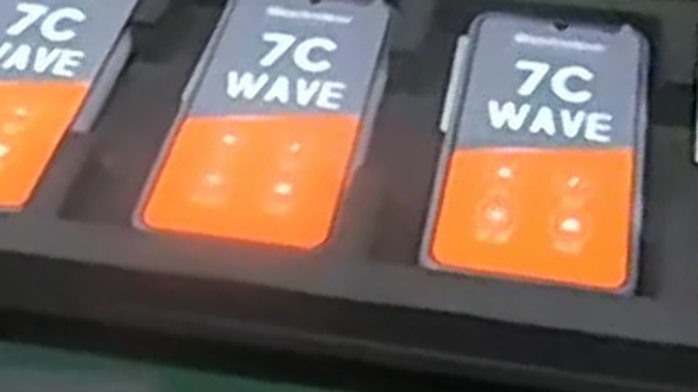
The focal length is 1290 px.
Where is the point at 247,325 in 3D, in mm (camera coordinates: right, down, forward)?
(-36, 46, 455)

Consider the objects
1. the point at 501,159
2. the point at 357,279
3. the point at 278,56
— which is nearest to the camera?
the point at 357,279

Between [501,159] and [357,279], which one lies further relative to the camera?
[501,159]

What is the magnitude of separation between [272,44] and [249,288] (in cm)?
14.9

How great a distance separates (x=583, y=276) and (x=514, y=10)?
0.164 m

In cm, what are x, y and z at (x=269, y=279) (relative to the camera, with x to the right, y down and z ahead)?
(-2.8, 2.9, 45.2)

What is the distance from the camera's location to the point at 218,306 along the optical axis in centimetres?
45.4

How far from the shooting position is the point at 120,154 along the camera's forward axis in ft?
1.757

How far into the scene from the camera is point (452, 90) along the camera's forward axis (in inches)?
21.41

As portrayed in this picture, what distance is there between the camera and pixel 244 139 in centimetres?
51.7

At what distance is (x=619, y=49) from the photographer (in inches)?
21.98

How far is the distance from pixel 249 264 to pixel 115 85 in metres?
0.141

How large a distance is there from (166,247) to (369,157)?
0.302 feet

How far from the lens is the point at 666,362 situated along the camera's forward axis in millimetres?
432

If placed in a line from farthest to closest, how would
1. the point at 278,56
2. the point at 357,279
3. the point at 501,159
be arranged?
the point at 278,56
the point at 501,159
the point at 357,279

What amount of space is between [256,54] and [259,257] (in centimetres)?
12.8

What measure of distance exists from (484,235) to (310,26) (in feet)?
0.495

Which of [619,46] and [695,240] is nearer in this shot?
[695,240]

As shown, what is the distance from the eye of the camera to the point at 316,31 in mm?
572

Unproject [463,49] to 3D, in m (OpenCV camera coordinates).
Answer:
(0.050, -0.063, 0.561)

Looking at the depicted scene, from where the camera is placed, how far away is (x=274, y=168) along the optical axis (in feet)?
1.654

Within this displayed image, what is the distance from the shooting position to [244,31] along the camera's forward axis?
572mm

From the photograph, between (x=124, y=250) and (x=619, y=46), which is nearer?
(x=124, y=250)
